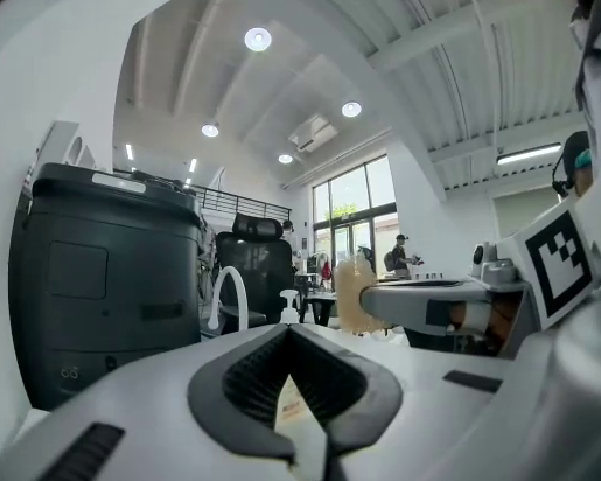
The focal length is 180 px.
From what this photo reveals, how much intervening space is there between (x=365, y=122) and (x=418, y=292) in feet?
20.340

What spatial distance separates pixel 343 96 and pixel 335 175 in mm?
2816

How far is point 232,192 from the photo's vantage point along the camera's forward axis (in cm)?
616.1

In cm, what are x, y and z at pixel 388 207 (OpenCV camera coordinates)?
(262.2, -98.5, 497.5)

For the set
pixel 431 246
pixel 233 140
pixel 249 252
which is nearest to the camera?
pixel 249 252

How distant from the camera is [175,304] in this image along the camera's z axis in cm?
40.7

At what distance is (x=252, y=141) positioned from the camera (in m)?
5.808

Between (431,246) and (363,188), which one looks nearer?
(431,246)

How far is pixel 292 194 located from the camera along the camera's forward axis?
25.481 ft

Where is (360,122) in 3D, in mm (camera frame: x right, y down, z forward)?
(1910, -3676, 4778)

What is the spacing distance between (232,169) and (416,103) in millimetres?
5946

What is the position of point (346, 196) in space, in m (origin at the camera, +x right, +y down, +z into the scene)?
(1.633, -1.557, 6.117)

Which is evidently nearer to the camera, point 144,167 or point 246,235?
point 246,235

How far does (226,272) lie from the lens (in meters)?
0.372

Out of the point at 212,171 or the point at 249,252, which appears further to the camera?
the point at 212,171

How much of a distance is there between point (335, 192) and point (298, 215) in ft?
6.035

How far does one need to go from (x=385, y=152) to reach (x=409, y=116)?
365.8 centimetres

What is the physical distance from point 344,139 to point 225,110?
12.737ft

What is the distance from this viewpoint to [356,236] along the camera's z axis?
5.720m

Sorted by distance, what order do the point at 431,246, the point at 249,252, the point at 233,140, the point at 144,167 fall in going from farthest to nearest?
the point at 233,140 → the point at 144,167 → the point at 431,246 → the point at 249,252

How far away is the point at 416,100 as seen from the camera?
150.2cm

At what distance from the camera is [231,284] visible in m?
0.865

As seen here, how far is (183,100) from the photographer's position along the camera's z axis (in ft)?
12.397
